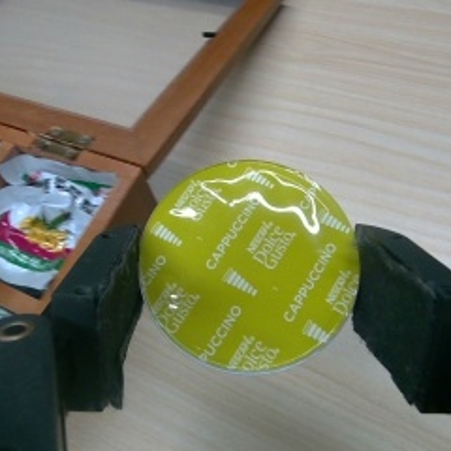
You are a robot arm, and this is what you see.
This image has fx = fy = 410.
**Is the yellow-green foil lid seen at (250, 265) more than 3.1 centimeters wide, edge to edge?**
yep

